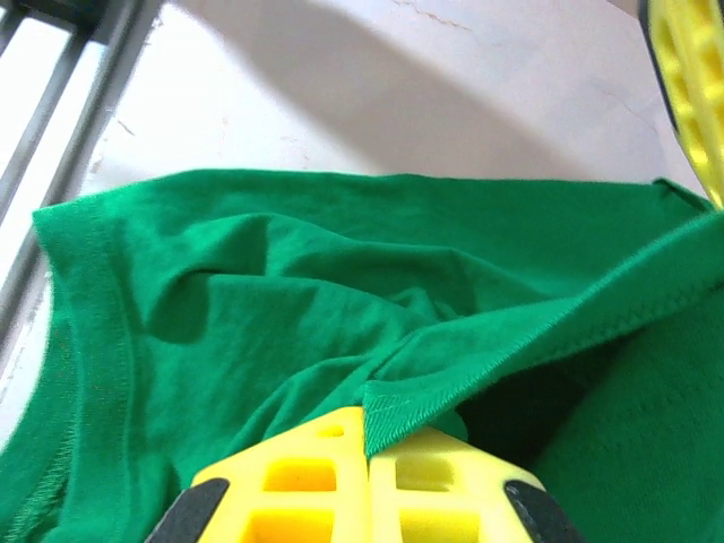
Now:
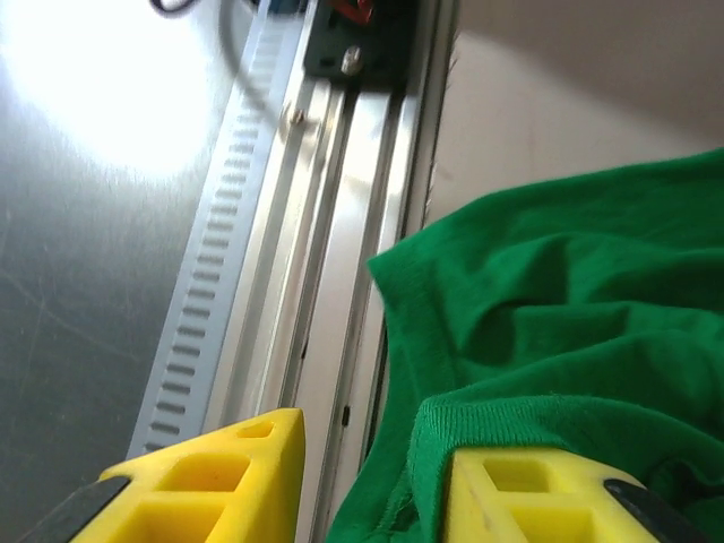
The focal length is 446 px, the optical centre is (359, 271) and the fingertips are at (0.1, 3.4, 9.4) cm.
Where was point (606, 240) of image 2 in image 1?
[302, 224]
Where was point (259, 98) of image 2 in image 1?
out of view
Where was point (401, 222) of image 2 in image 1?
[63, 173]
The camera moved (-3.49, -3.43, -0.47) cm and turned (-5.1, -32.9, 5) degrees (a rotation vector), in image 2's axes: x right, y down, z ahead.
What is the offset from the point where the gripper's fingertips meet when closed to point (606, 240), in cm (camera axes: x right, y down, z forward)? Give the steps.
Match in image 1: (302, 224)
Lens distortion: small
Without the rotation = (302, 224) rotated by (5.1, 32.9, -5) degrees = (567, 169)
Disparity in y = 169 − 240 = -71 px
Pixels from centre = 169 − 271 = -102 px
Depth = (focal length × move down − pixels from centre × move ahead) / disparity = (446 × (-3.43) − (-102) × (-0.47)) / (-71) = (-1529.78 − 47.94) / (-71) = -1577.72 / (-71) = 22.2 cm
Right of the camera ≈ 12.4 cm
Down from the camera ≈ -1.6 cm
From the fingertips = (right, down, depth) − fingertips = (12.4, -1.6, 22.2) − (0.1, 3.4, 9.4) = (12.3, -5.0, 12.8) cm
Would the fingertips close on that exact spot? no
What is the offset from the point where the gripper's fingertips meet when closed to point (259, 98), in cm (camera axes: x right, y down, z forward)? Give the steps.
Match in image 1: out of view, so can't triangulate
Estimated depth ≈ 30.0 cm
Right of the camera = (x − centre x) × depth / focal length = (259 − 359) × 30.0 / 446 = -6.7 cm
Down from the camera = (y − centre y) × depth / focal length = (98 − 271) × 30.0 / 446 = -11.6 cm
From the fingertips = (right, down, depth) − fingertips = (-6.7, -11.6, 30.0) − (0.1, 3.4, 9.4) = (-6.8, -15.0, 20.6) cm
Would the fingertips close on that exact spot? no
